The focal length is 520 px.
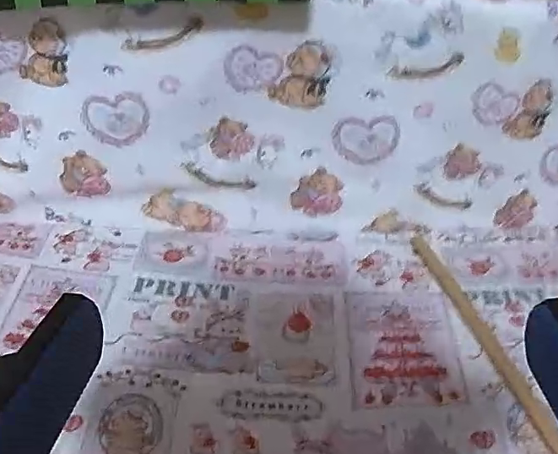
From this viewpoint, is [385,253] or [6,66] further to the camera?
[385,253]

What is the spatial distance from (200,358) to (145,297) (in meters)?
0.050

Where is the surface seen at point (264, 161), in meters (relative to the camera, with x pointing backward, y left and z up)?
(-0.279, 0.008, 0.035)

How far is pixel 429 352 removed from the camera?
0.792 feet

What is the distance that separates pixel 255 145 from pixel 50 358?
0.647ft

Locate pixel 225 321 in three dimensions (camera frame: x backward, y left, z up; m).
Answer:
(-0.256, 0.027, -0.047)

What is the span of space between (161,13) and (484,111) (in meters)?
0.177

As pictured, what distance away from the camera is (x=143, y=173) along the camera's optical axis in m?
0.279

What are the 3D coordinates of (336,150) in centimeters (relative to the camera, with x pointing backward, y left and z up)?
(-27.7, -3.1, 4.1)

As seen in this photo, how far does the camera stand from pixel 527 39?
23.5 centimetres

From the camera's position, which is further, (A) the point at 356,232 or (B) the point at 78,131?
(A) the point at 356,232

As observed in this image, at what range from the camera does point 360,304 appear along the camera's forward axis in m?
0.267

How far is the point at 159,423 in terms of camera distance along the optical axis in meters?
0.207

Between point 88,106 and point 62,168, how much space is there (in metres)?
0.045

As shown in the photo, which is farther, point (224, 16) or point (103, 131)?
point (103, 131)

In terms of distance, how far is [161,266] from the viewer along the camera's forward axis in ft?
0.930

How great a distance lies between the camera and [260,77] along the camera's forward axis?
24.7 centimetres

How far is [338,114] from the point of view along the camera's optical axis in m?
0.263

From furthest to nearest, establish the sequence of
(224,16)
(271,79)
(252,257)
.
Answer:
1. (252,257)
2. (271,79)
3. (224,16)

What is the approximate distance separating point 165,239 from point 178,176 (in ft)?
0.134

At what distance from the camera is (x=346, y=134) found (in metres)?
0.271

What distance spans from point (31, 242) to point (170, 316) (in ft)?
0.345

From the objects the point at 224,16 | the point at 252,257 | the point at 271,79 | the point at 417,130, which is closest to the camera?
the point at 224,16
